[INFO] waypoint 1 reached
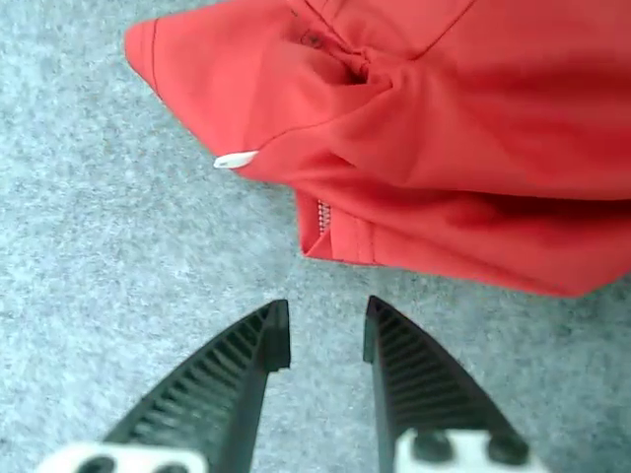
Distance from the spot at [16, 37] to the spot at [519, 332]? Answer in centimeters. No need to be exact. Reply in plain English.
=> They're about 30 cm apart.
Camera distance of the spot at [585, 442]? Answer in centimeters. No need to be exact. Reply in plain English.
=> About 22 cm.
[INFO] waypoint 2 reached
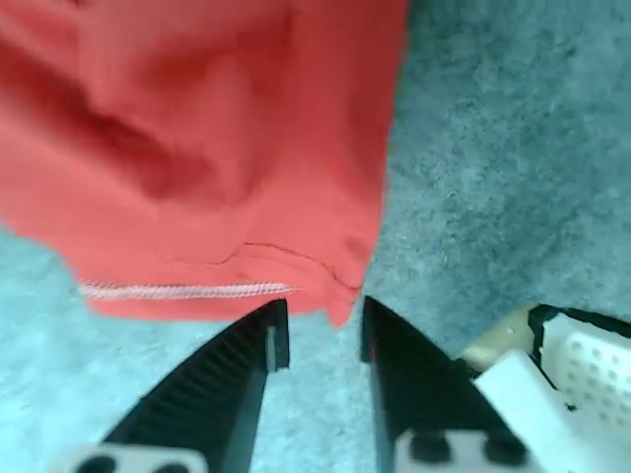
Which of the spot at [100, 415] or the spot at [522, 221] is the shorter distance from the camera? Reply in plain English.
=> I'd say the spot at [522, 221].
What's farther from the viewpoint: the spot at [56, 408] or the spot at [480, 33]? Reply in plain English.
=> The spot at [56, 408] lies farther out.
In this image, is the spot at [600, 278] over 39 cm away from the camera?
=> no
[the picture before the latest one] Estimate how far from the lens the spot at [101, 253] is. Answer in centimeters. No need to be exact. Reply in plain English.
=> About 24 cm.
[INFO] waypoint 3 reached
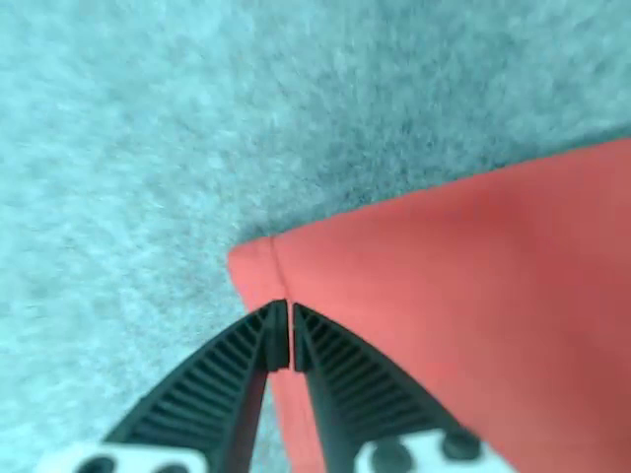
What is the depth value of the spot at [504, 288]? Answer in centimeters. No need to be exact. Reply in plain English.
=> Roughly 16 cm from the viewpoint.
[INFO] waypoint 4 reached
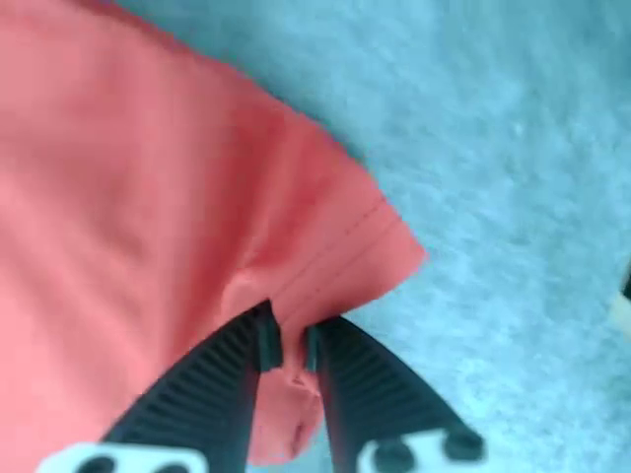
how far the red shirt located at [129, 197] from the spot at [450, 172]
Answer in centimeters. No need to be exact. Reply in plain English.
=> It's about 10 cm.
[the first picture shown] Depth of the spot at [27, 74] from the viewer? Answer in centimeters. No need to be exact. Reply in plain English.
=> Roughly 23 cm from the viewpoint.
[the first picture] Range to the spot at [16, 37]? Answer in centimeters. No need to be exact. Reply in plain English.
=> The camera is 23 cm from the spot at [16, 37].
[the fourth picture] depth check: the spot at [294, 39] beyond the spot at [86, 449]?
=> yes
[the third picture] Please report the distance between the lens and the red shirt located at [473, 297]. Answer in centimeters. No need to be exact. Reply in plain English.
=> 16 cm, roughly.
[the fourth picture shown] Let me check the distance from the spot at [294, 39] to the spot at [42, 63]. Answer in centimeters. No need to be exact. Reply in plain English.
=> The distance is about 7 cm.
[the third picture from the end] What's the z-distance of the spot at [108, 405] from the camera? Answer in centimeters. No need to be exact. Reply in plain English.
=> I'd say 22 cm.
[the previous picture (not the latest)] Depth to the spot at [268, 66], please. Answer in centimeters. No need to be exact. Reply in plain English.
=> Estimated at 18 cm.
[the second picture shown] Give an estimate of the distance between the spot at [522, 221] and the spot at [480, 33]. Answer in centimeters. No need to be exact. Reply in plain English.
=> I get 8 cm.
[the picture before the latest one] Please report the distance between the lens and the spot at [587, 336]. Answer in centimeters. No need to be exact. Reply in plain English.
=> Approximately 16 cm.
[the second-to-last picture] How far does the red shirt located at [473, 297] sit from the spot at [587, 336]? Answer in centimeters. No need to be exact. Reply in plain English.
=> Estimated: 4 cm.
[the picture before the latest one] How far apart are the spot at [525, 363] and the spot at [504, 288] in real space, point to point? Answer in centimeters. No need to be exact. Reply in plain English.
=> They're about 3 cm apart.
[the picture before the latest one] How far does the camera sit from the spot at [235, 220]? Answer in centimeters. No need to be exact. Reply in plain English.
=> Depth: 19 cm.
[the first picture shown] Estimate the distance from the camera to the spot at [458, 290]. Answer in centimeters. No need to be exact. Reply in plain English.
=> About 22 cm from the camera.
